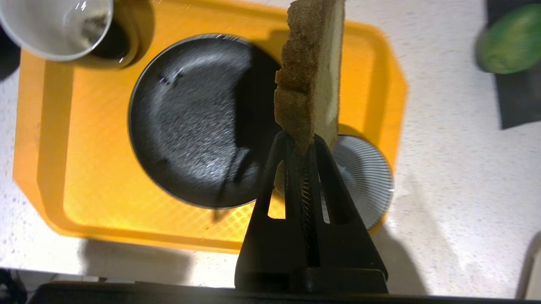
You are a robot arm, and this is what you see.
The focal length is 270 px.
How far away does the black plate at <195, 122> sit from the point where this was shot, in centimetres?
33 centimetres

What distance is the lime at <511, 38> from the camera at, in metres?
0.32 metres

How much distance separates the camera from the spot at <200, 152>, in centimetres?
33 centimetres

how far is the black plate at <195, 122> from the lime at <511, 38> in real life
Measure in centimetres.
38 centimetres

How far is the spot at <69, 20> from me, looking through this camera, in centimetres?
27 centimetres

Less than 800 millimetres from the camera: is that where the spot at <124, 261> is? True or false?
true

